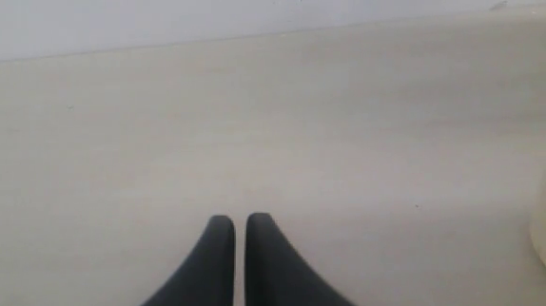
Which way is the bin at (541, 241) from the fingertips, left or right, and how far, in centimeters? right 19.8 cm
fingertips to the bin at (541, 241), forward component along the gripper's axis only, in centimeters? 17.0 cm
